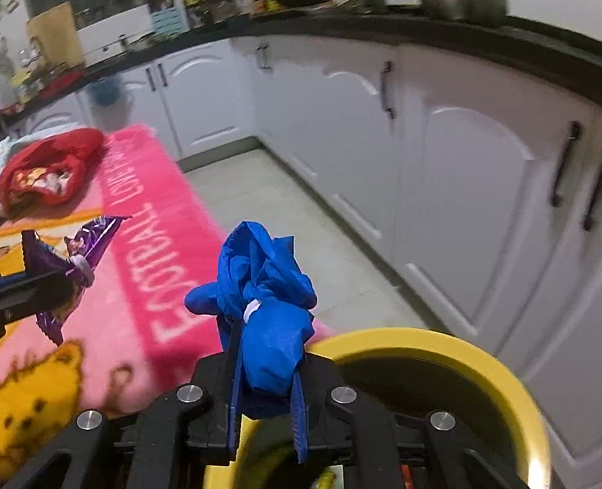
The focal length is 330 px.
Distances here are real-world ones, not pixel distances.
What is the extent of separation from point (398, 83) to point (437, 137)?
13.9 cm

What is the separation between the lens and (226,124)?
1674 millimetres

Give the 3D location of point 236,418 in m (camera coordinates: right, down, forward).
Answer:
(-0.015, 0.042, 0.069)

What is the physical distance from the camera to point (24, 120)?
3.629ft

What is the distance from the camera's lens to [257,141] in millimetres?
1808

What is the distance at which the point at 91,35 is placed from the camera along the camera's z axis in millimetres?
1428

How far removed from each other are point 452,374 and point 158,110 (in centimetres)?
167.7

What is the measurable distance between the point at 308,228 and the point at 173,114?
3.123 feet

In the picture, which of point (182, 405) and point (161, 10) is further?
point (161, 10)

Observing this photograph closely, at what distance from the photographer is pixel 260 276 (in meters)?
0.118

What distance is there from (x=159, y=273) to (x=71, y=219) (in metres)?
0.251

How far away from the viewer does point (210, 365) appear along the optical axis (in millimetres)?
87

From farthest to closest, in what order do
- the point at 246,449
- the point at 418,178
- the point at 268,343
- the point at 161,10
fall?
1. the point at 161,10
2. the point at 418,178
3. the point at 246,449
4. the point at 268,343

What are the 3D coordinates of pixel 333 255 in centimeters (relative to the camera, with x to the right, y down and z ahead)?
(11.3, 3.6, 112.9)

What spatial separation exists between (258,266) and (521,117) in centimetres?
45.1

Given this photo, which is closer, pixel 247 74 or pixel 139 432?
pixel 139 432

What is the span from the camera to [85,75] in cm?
117.7

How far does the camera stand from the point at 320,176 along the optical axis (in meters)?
1.166

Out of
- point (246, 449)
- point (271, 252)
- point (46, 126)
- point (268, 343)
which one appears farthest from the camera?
point (46, 126)

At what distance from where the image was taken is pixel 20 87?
4.212ft

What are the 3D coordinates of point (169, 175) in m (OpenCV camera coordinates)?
(-0.205, -0.111, 0.474)

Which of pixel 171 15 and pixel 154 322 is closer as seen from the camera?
pixel 154 322

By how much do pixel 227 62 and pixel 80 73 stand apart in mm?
777
